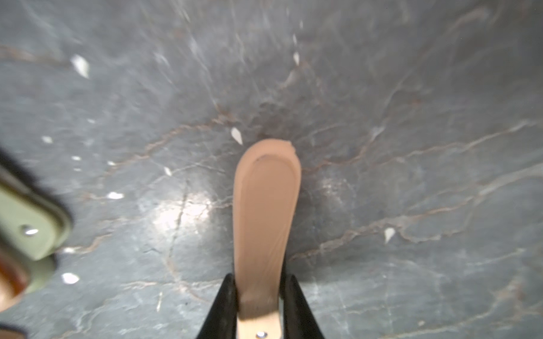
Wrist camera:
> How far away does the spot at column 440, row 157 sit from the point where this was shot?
8 cm.
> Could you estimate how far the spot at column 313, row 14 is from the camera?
7 cm.
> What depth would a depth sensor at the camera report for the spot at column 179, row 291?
10 cm.
